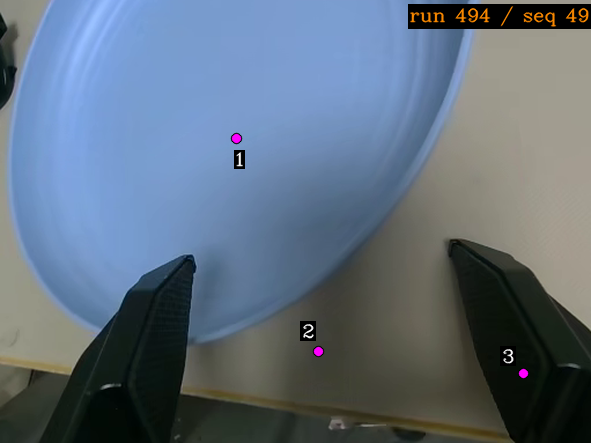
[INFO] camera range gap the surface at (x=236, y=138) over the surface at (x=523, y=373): 3.7in
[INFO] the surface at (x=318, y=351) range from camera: 5.8in
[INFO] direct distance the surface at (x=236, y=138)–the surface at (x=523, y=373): 5.1in
